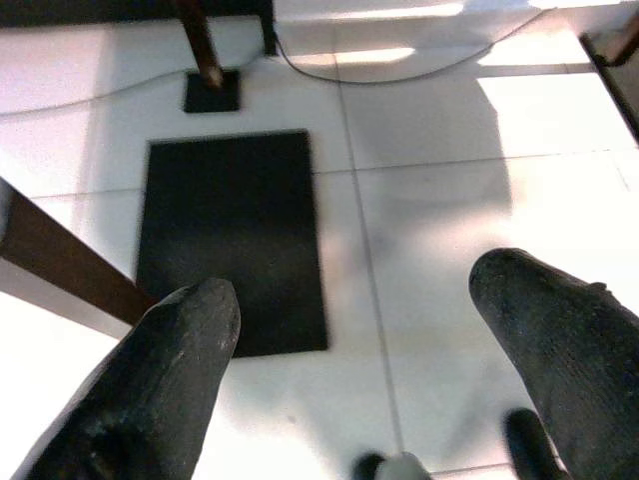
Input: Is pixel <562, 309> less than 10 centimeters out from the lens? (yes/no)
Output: Yes
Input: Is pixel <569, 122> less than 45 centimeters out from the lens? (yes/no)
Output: No
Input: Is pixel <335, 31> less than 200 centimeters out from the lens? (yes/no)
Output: Yes
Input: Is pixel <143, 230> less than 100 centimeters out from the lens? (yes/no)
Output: Yes
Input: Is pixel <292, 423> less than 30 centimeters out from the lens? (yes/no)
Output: No
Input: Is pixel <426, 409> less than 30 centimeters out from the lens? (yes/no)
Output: No
